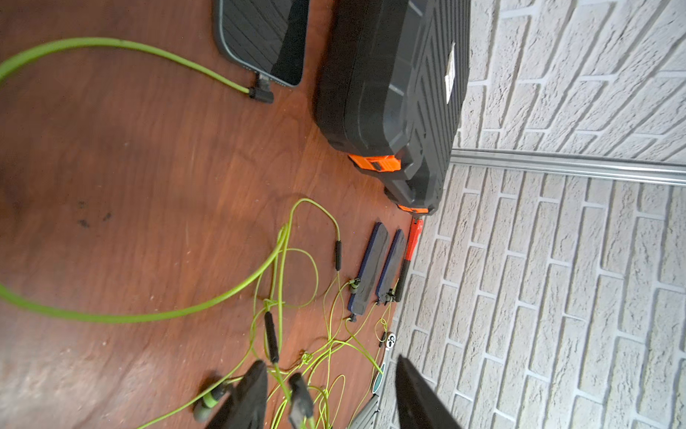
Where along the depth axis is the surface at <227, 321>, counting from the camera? approx. 17.6 cm
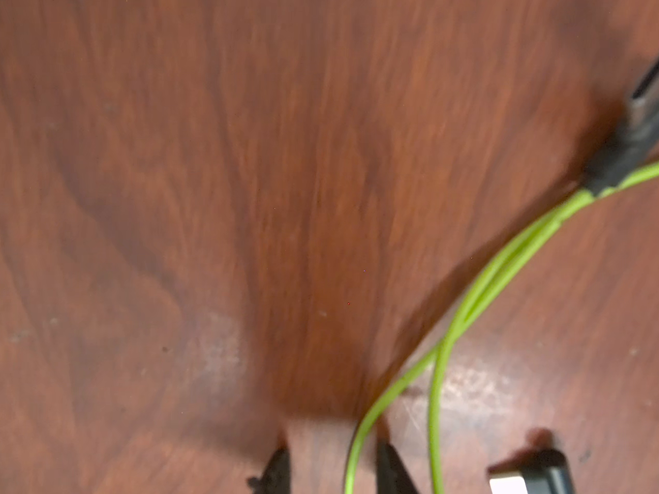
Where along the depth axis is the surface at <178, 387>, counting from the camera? approx. 8.9 cm
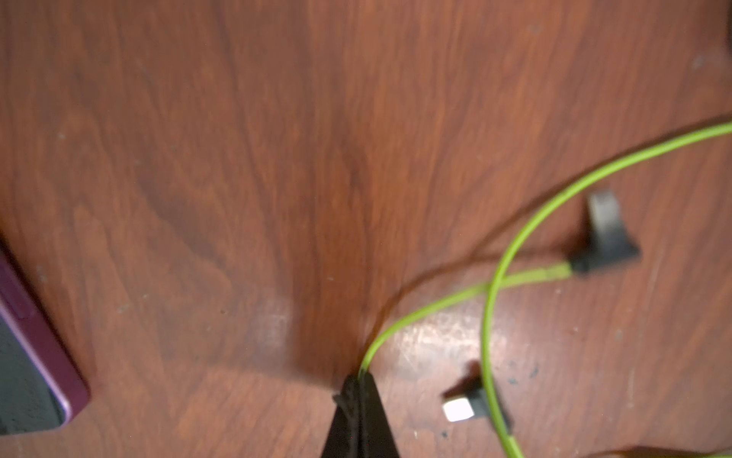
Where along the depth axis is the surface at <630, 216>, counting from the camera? approx. 7.9 cm
